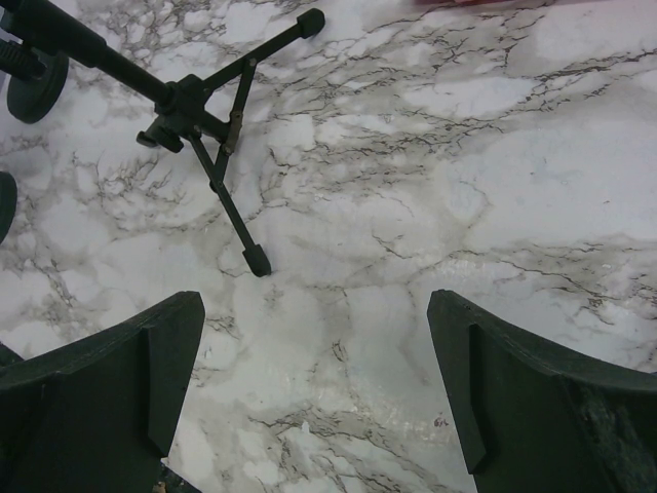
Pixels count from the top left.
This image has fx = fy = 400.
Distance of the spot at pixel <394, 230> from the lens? Maybe 9.6in.
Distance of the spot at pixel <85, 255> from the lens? Maybe 15.4in.
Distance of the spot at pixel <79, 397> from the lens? Maybe 3.0in.
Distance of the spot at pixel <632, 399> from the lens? Maybe 1.9in.
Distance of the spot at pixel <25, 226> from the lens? Maybe 18.0in.
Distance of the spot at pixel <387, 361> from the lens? Maybe 9.1in.
